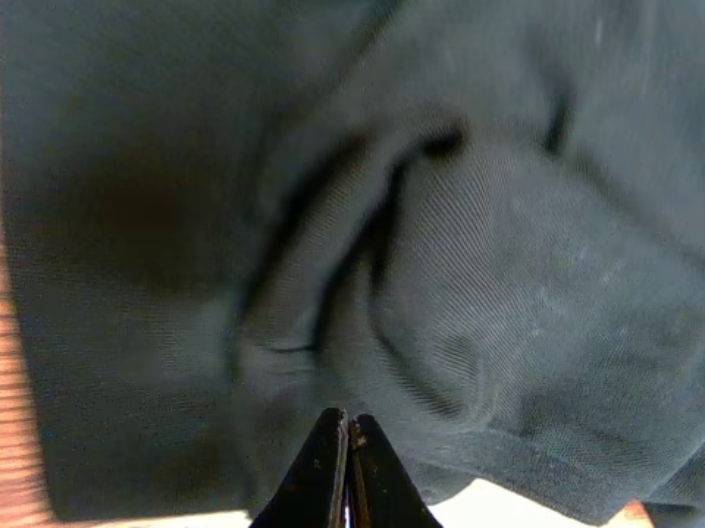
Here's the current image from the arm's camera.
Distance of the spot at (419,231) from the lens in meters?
Around 0.14 m
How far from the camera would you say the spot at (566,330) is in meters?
Around 0.17 m
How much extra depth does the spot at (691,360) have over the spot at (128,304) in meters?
Around 0.05 m
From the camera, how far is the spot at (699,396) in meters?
Around 0.19 m
